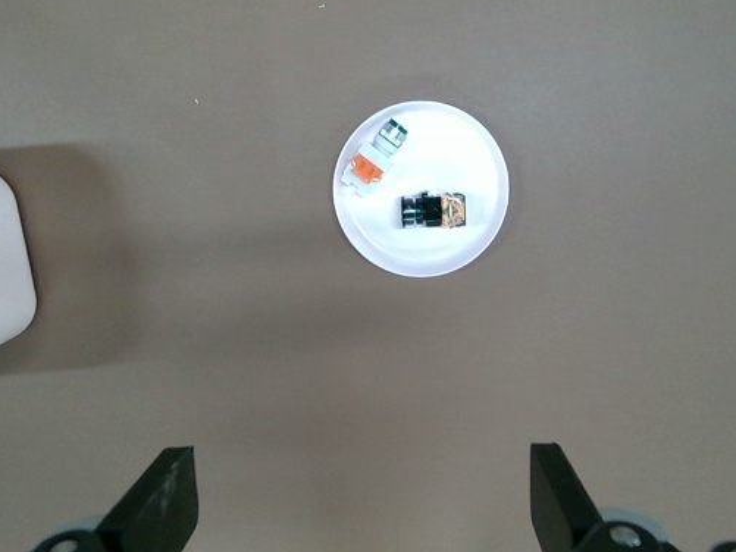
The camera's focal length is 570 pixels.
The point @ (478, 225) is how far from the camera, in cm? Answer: Somewhere near 60.6 cm.
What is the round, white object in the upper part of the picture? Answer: A plate.
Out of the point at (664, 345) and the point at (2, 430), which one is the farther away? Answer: That's the point at (2, 430).
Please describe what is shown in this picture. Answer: Two small components, one white and orange and the other black and copper-toned, rest on a plate on a plain greyish-brown surface, with dark gripper fingers visible at the bottom edge and part of a white object at the left.
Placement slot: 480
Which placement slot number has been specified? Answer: The specified placement slot is 480.
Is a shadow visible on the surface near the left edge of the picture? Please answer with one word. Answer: Yes.
